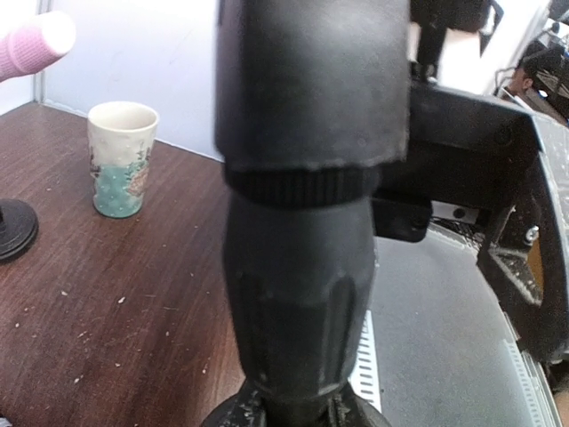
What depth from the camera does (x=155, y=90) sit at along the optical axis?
1.861ft

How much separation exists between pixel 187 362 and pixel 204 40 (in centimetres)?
56.5

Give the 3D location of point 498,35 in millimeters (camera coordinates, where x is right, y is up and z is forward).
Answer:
(424, 385, 431)

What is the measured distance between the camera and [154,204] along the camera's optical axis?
0.419m

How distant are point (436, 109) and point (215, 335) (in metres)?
0.295

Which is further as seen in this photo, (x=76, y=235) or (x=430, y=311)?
(x=430, y=311)

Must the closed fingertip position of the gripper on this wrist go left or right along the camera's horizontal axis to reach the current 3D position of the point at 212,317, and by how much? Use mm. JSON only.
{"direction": "left", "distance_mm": 91}

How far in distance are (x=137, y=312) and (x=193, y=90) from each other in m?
0.475

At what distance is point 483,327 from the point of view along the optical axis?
46.9 cm

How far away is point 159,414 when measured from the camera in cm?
21.2

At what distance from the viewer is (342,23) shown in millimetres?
34

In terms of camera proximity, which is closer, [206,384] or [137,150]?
[206,384]

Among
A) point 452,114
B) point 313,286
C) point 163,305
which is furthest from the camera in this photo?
point 163,305

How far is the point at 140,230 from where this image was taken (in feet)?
1.208

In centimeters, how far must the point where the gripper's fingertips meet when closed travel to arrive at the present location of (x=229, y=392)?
20.8

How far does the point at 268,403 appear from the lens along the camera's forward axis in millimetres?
66

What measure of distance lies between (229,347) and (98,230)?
229 millimetres

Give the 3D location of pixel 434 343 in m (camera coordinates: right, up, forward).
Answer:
(0.218, -0.186, 0.399)

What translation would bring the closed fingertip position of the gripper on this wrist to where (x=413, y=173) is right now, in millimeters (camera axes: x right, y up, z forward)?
(49, 73, 23)

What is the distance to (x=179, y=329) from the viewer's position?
0.289 meters

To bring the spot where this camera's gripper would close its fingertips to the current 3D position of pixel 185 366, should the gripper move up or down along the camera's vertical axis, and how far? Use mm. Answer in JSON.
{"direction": "down", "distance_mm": 90}

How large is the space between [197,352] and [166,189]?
0.925 ft

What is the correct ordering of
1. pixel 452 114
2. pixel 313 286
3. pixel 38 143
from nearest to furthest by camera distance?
pixel 313 286 → pixel 452 114 → pixel 38 143

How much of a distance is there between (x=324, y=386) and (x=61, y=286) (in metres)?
0.332

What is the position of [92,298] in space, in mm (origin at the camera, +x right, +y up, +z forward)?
(-217, -82, 268)

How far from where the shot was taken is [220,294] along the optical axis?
346 mm

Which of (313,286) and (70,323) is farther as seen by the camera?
(70,323)
